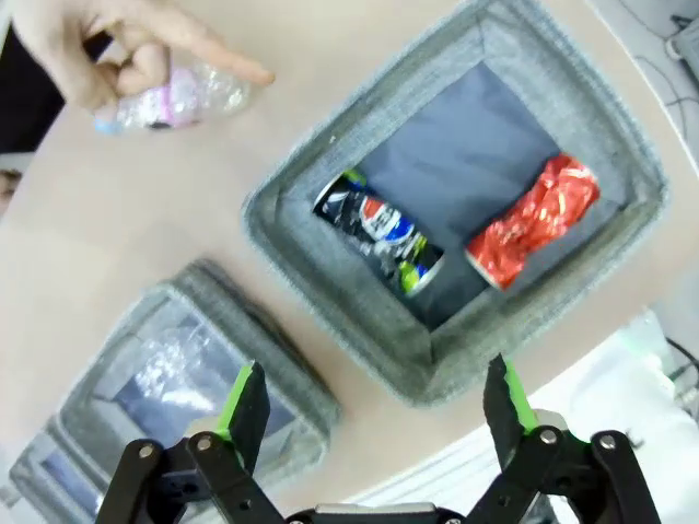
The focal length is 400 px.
1. What's the distance to the dark can located at (382,229) from the camera position in inches? A rough figure will do.
12 inches
2. dist point (354,169) to the dark can located at (382,229) in inches? A rough figure will do.
3 inches
3. Guess how far point (351,13) is from the lens. Use inches. A rough figure will do.
13 inches
4. Is the red can located at (535,218) less than 6 inches away from where the picture was taken? Write 1 for yes and 0 for no.
0
5. Camera distance of point (653,370) in inches? A rough figure will do.
17 inches
6. Estimate how far from the lens point (305,332) is. Use inches. A rough figure will do.
15 inches
7. Say the depth of point (544,173). Use inches. A rough figure will do.
12 inches
8. i need the depth for point (354,169)
Use inches. A rough figure will do.
13 inches
